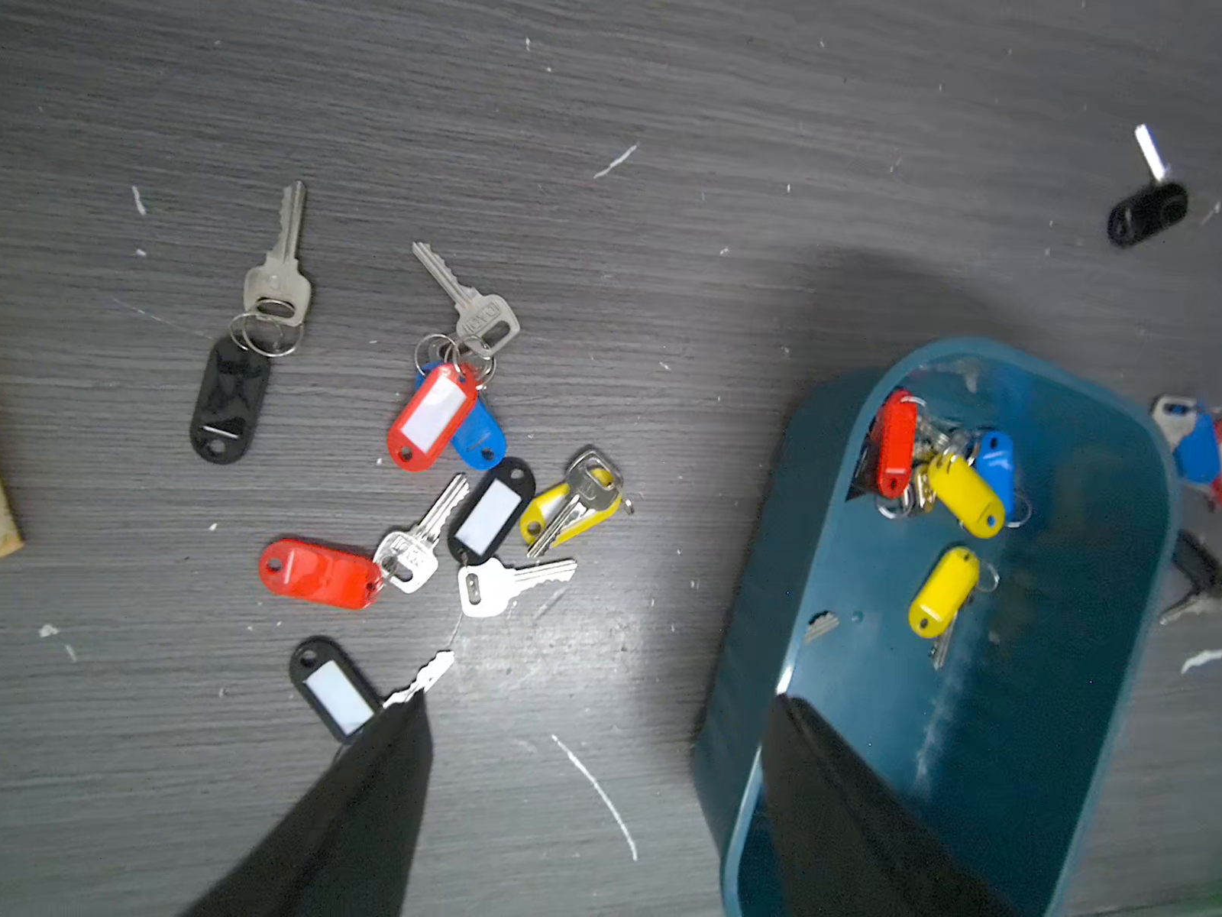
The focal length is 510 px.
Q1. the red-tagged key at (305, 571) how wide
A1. around 2.2 centimetres

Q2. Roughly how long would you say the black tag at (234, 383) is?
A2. around 4.4 centimetres

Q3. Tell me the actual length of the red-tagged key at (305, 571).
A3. around 5.1 centimetres

